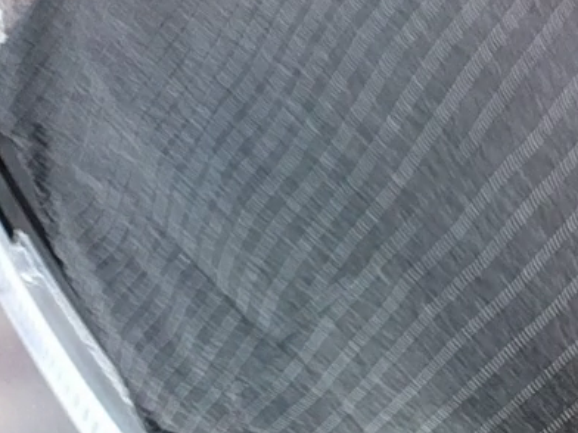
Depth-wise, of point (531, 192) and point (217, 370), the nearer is point (531, 192).
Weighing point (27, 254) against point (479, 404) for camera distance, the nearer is point (479, 404).
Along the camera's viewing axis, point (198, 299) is 20.0 centimeters out.
